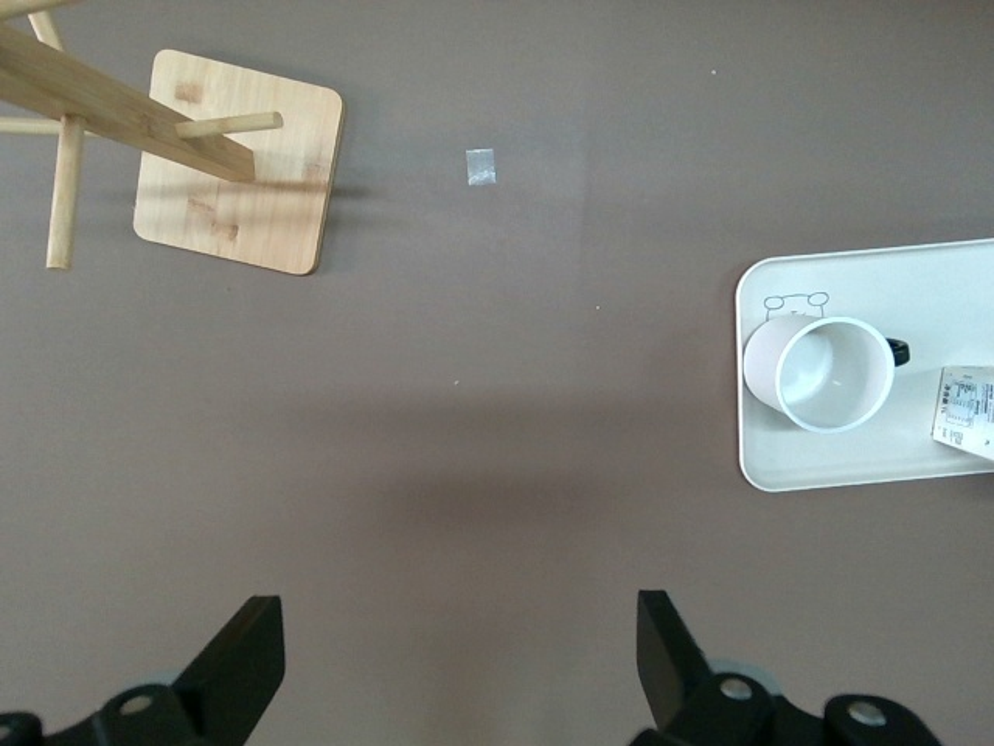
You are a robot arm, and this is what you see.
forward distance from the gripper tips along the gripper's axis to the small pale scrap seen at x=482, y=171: 38.4 centimetres.
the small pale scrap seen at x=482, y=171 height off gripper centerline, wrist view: Up: 21.2 centimetres.
